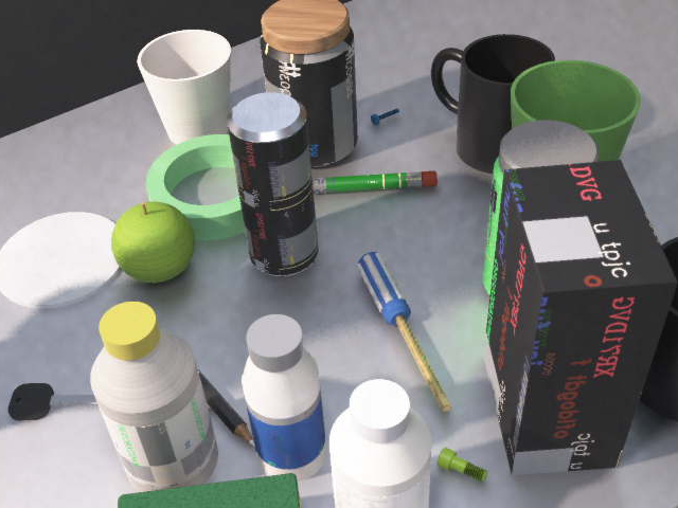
distance between the bottle near <153, 401> and the spot at <592, 217> - 9.8 inches
range to the spot at <496, 58> - 28.9 inches
depth reading for the spot at <520, 465> - 20.8 inches
